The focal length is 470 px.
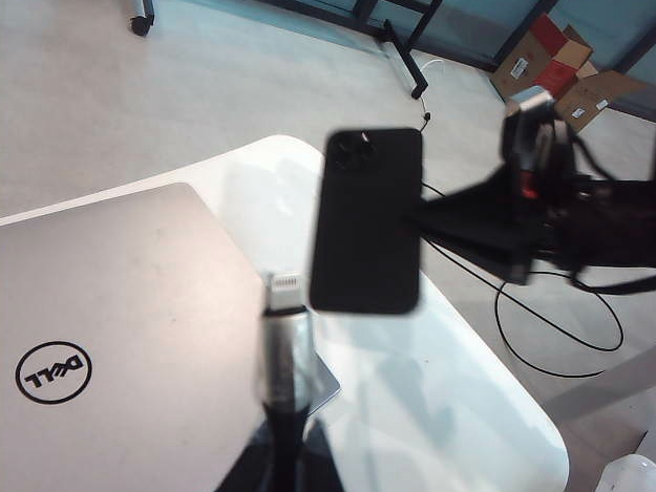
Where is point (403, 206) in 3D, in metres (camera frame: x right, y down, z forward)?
(0.057, -0.030, 0.360)

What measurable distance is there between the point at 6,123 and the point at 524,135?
4.347 feet

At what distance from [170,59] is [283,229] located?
1468 mm

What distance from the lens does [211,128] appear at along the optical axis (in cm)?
156.8

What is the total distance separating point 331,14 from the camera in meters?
2.420

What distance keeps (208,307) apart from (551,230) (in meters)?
0.246

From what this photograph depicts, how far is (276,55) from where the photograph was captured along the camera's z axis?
2034mm

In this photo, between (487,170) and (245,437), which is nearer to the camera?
(245,437)

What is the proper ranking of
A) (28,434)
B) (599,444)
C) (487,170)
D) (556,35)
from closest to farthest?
(28,434) < (599,444) < (487,170) < (556,35)

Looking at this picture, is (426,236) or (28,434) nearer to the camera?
(28,434)

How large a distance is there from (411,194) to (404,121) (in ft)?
6.258

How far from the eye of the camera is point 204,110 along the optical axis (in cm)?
160.3

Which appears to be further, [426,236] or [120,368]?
[426,236]

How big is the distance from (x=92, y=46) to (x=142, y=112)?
313 mm

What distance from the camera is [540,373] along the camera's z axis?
151.2 cm

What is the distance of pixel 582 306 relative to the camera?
183.7 centimetres

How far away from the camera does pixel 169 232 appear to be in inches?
15.26

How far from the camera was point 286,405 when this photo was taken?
89mm

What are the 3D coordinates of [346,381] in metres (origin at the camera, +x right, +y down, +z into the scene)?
(0.016, 0.113, 0.398)

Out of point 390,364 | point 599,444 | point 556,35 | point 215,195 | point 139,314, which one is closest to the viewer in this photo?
point 139,314

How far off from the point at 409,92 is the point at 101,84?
1.448m

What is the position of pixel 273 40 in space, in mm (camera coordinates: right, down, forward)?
(-237, -897, 2090)

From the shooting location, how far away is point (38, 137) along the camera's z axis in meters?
1.252
